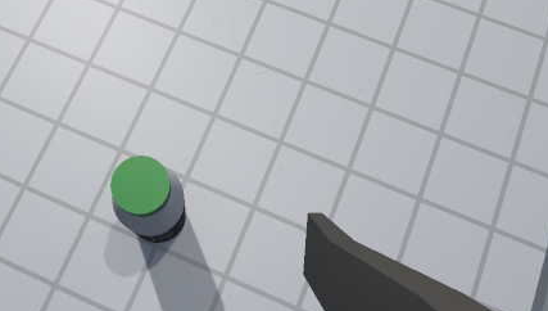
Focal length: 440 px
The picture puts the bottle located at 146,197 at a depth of 0.212 meters.
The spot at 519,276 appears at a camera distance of 0.382 meters.
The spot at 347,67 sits 0.403 meters from the camera.
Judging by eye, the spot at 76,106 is 0.350 meters from the camera.
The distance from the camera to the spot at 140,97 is 0.363 meters.
